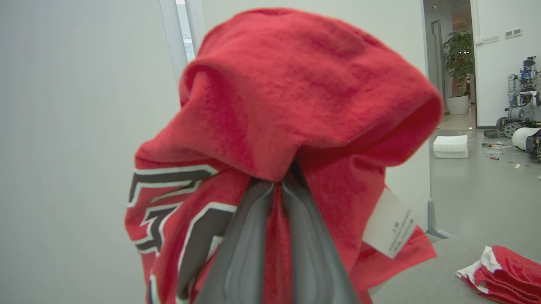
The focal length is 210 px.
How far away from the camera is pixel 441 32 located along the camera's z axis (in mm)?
3526

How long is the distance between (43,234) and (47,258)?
0.05 metres

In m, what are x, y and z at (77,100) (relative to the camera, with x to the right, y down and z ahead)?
(-0.355, -0.084, 0.367)

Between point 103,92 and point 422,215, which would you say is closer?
point 103,92

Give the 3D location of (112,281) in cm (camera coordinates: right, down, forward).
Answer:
(-32.0, 27.8, 40.3)

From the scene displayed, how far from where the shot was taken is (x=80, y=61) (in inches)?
14.39

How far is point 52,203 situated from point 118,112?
202mm

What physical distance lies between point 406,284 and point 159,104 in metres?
0.68

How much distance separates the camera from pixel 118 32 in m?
0.39

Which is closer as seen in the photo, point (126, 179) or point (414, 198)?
point (126, 179)

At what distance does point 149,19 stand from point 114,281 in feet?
1.79

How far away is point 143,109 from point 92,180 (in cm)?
16.4

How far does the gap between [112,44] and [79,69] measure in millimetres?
76

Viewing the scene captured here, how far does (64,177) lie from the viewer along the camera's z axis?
36.3cm

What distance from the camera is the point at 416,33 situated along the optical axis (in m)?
0.76

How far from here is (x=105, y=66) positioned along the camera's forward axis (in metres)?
0.39

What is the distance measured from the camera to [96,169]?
38.5cm

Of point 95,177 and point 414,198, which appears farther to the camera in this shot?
point 414,198

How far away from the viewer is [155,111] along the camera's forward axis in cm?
42.9

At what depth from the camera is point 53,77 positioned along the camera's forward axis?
34.8 centimetres

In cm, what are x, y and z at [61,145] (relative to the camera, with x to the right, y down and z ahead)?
(-37.7, -0.1, 35.9)
